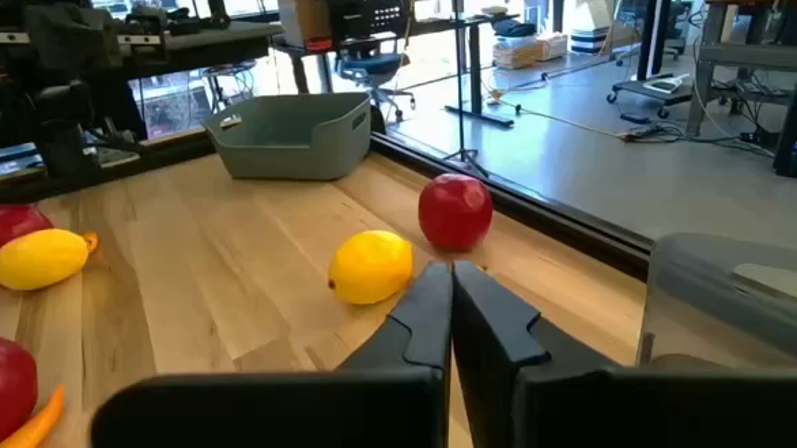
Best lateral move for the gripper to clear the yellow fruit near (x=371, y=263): right.
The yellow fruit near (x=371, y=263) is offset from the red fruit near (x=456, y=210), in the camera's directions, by 0.065 metres left, 0.037 metres down and 0.050 metres back.
